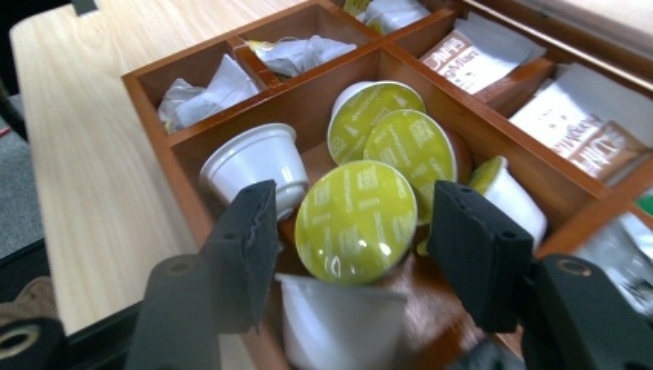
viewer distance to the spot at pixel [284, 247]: 16.0 centimeters
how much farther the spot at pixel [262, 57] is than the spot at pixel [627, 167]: 4.2 centimeters
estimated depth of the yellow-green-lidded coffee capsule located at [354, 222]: 12.6 centimeters
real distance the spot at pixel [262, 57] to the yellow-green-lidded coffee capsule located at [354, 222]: 11.2 centimeters
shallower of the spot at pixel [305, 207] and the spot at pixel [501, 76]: The spot at pixel [305, 207]
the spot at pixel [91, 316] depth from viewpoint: 15.9 centimeters
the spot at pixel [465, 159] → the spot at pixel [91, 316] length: 19.2 centimeters
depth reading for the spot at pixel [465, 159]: 15.3 centimeters
